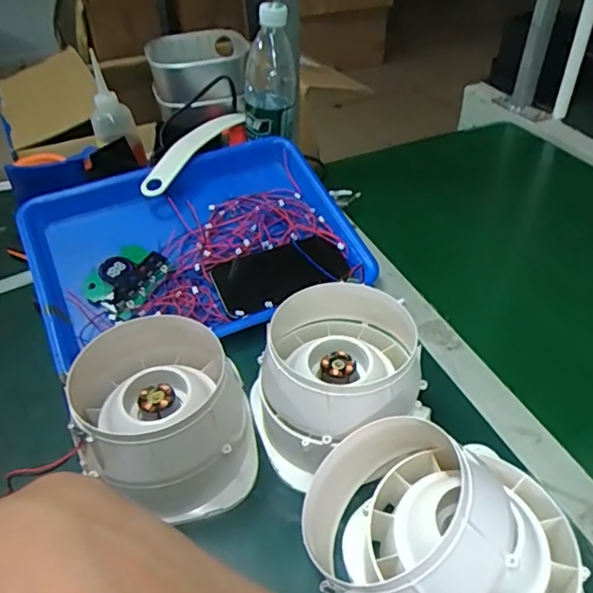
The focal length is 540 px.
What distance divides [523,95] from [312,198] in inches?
19.56

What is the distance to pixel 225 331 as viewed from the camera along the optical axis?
53.2cm

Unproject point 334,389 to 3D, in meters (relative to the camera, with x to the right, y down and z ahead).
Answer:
(0.026, 0.065, 0.379)

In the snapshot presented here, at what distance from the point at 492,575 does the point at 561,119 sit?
822mm

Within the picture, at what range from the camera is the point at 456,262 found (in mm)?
1119

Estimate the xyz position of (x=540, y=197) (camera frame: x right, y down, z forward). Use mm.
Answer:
(452, -183, 1007)

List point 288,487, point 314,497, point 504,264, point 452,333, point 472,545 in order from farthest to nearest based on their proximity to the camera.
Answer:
point 504,264 > point 452,333 > point 288,487 > point 314,497 > point 472,545

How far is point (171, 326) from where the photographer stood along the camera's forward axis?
0.439m

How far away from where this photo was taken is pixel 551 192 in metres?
0.988

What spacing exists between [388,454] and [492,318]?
0.807m

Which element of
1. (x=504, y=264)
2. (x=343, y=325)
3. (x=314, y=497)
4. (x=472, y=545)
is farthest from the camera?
(x=504, y=264)

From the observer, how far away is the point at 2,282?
0.611 m

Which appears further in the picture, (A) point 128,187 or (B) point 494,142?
(B) point 494,142

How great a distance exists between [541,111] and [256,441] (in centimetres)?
78.3

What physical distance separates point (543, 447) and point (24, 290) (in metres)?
0.539

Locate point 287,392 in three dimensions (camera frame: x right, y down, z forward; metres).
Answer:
(-0.007, 0.071, 0.402)

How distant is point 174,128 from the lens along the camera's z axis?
2.260 feet

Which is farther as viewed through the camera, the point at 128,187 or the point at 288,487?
the point at 128,187

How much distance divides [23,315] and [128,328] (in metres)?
0.220

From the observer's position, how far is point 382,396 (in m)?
0.384

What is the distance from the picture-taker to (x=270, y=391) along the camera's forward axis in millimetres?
424

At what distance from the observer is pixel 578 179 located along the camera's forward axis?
0.944 m

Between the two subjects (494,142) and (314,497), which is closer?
(314,497)
